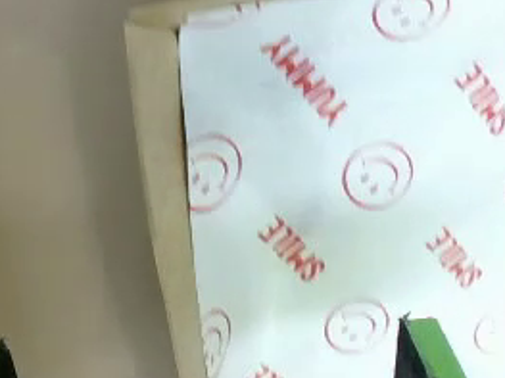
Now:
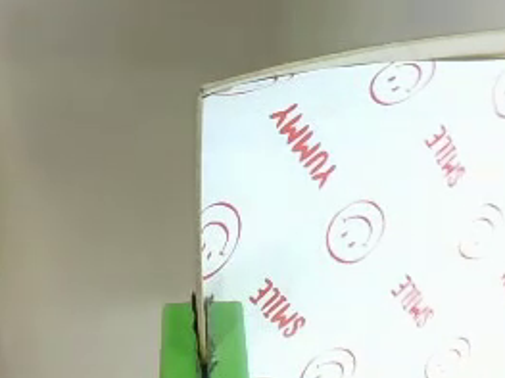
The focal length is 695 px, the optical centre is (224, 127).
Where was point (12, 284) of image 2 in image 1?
out of view
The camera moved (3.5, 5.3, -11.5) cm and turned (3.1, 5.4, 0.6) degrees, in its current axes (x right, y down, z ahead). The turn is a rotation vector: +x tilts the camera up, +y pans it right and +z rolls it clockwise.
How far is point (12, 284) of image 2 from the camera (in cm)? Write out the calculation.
Match in image 1: out of view, so can't triangulate
Depth ≈ 30.1 cm
